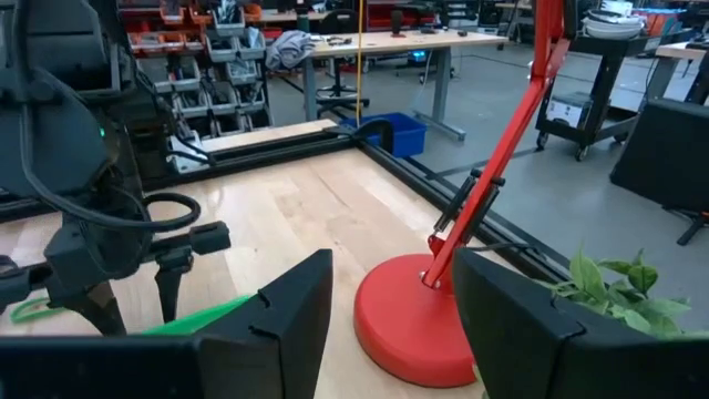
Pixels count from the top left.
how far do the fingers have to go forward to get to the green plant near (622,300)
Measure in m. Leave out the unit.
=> 0.053
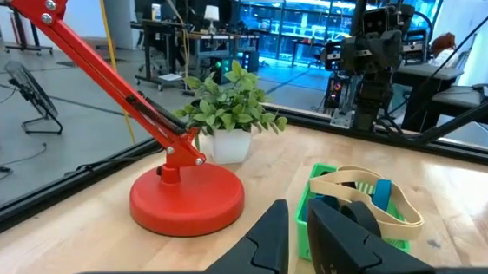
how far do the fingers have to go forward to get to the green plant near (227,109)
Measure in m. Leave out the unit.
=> 0.329
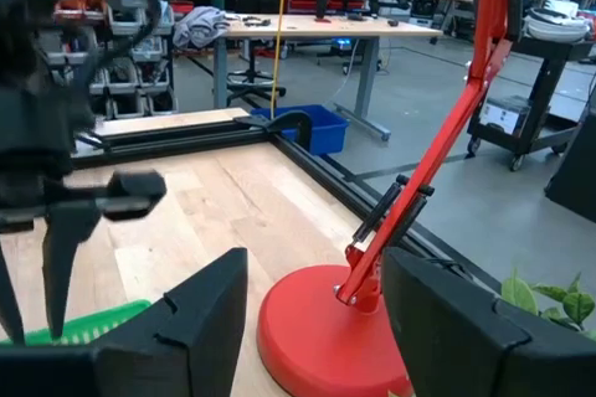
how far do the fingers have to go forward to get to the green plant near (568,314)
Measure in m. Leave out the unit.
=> 0.078
